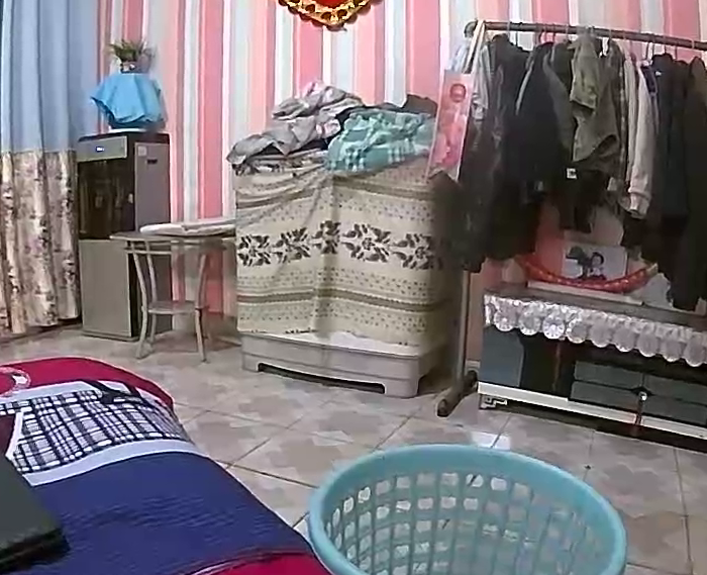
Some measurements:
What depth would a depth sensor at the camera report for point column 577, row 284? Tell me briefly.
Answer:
2.31 m from the camera.
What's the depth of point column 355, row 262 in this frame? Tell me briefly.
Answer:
Somewhere near 2.23 m.
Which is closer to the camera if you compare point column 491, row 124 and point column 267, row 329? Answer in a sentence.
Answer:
Point column 491, row 124 is closest.
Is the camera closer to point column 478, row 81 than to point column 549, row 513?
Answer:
No.
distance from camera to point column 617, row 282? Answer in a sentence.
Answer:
That's 2.24 m.
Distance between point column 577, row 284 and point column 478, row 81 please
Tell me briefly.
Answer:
Estimated: 0.86 m.
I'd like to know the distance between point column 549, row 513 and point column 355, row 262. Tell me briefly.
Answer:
About 1.74 m, straight-line.
